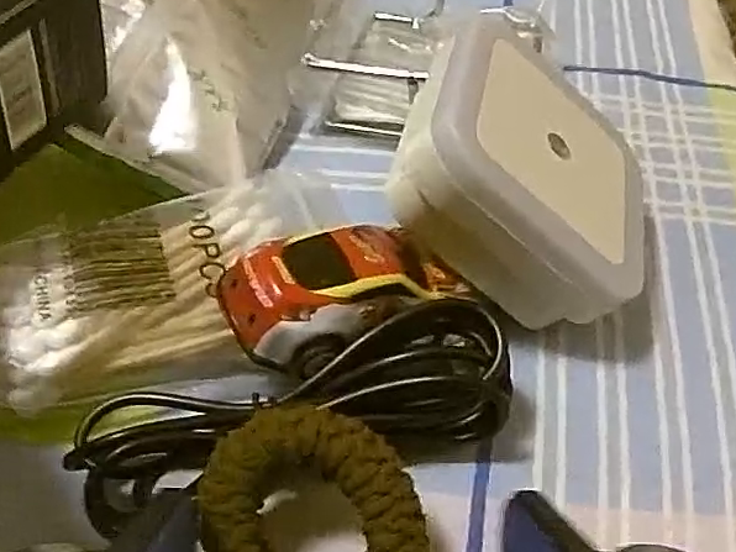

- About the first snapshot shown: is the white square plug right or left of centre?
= right
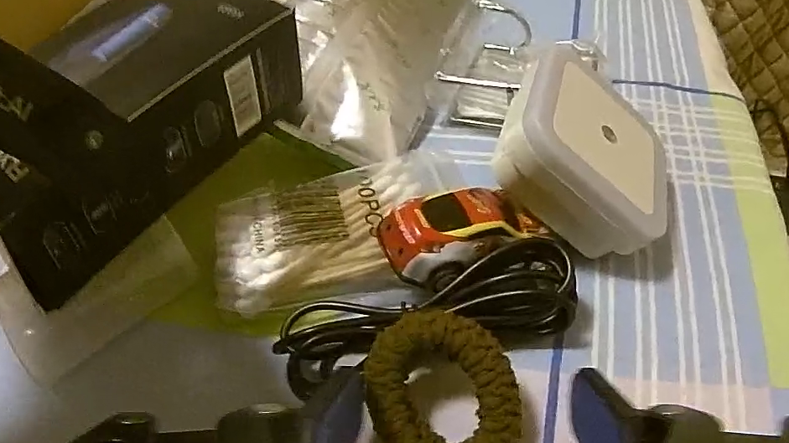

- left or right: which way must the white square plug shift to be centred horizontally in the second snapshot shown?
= left
